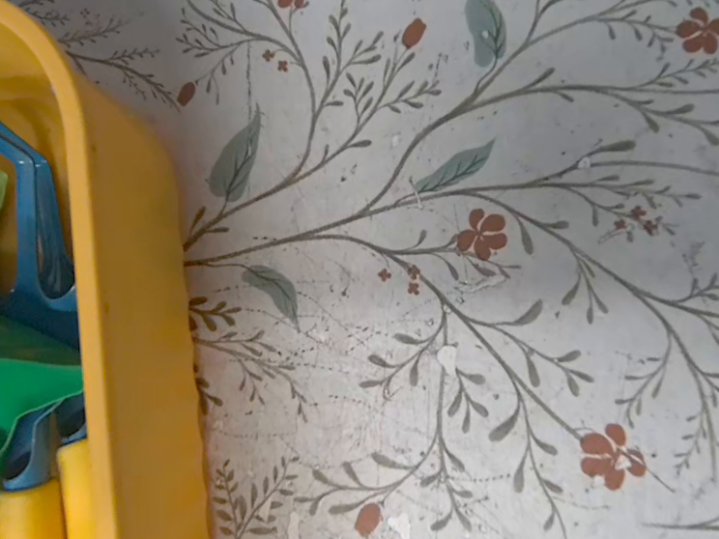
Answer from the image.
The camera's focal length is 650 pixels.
pixel (278, 263) vs pixel (557, 321) nearer: pixel (557, 321)
lens-to-storage box at pixel (136, 304) distance (millimetres): 201
depth reading for pixel (527, 63) (millimetres): 214
viewer distance to pixel (647, 199) (millimetres): 198
depth of pixel (492, 416) (millimetres): 209
